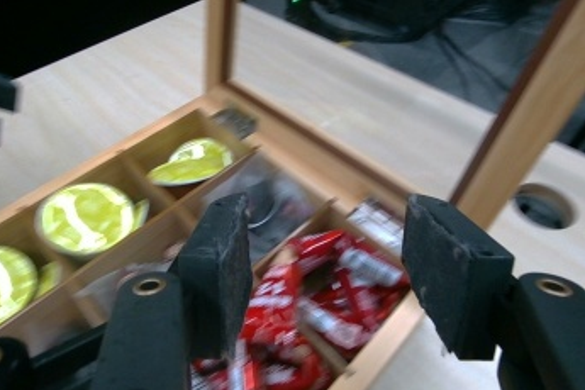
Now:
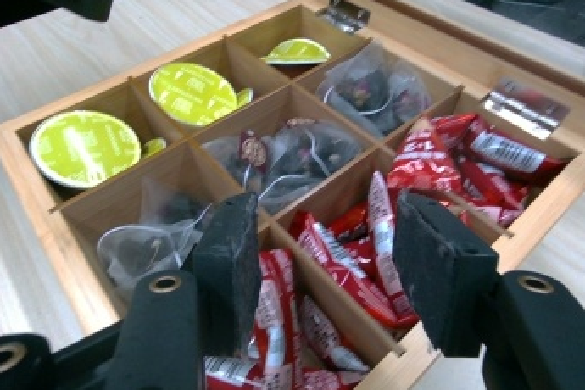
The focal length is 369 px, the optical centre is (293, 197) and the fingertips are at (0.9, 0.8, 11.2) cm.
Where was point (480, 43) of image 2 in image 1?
[348, 158]
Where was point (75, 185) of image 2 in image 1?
out of view
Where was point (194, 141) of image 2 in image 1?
[73, 284]
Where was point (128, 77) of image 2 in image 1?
[20, 207]
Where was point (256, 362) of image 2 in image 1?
out of view
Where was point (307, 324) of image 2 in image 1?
out of view
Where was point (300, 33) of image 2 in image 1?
[202, 131]
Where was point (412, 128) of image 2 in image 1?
[276, 257]
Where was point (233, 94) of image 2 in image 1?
[129, 209]
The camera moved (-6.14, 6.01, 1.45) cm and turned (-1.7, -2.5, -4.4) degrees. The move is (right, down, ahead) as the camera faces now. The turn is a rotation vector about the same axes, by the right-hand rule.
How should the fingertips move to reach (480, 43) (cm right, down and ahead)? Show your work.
Same point in image 1: (348, 158)
Lens distortion: small
With the camera's turn undone = (348, 158) rotated by (1.7, 2.5, 4.4) degrees = (368, 152)
Disparity in x = 368 - 480 = -112 px
Pixels from centre = 368 - 293 = 75 px
Depth = (focal length · move right - pixels from centre · move ahead) / disparity = (369 · (-6.14) - 75 · 1.45) / (-112) = (-2265.66 - 108.75) / (-112) = -2374.41 / (-112) = 21.2 cm
Right of the camera ≈ 10.9 cm
Down from the camera ≈ -9.0 cm
From the fingertips = (right, down, depth) - fingertips = (10.9, -9.0, 21.2) - (0.9, 0.8, 11.2) = (10.0, -9.8, 10.0) cm
Between the fingers? no
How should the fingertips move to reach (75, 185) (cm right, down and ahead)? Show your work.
Same point in image 1: out of view, so can't triangulate
Estimated depth ≈ 18.7 cm
Right of the camera = (x - centre x) · depth / focal length = (75 - 293) · 18.7 / 369 = -11.0 cm
Down from the camera = (y - centre y) · depth / focal length = (185 - 197) · 18.7 / 369 = -0.6 cm
From the fingertips = (right, down, depth) - fingertips = (-11.0, -0.6, 18.7) - (0.9, 0.8, 11.2) = (-11.9, -1.4, 7.5) cm
Between the fingers? no
